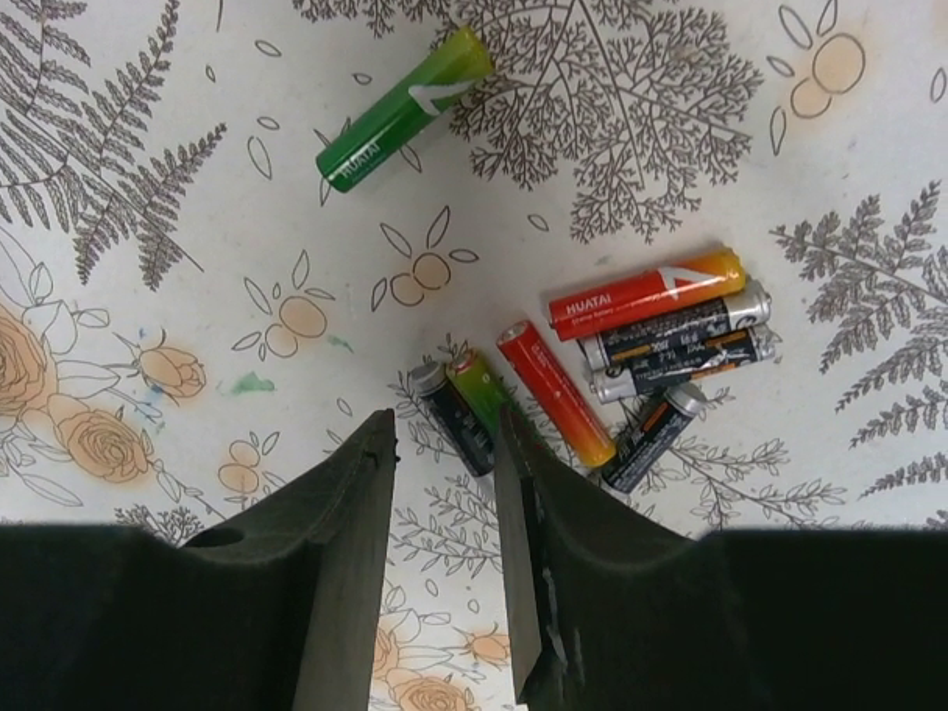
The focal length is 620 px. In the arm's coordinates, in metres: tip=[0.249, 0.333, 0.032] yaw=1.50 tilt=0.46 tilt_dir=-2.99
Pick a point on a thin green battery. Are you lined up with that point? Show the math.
Thin green battery: at (457, 64)
Going straight down, the gripper lands at: (447, 405)
Gap right in the picture ≈ 0.002 m
Gap up in the picture ≈ 0.079 m
Picture right, in the arm's axes = (cos(yaw), sin(yaw)) = (cos(1.50), sin(1.50)) = (0.071, 0.997)
Picture up, in the arm's axes = (-sin(yaw), cos(yaw)) = (-0.997, 0.071)
Move = gap right · picture right + gap up · picture up = 0.002 · (0.071, 0.997) + 0.079 · (-0.997, 0.071) = (-0.079, 0.008) m
Target = tip + move = (0.249, 0.333) + (-0.079, 0.008) = (0.170, 0.341) m
Length of the move = √((-0.079)² + 0.008²) = 0.079 m
Lined up (within 0.02 m)? 0.079 ≥ 0.02, so no
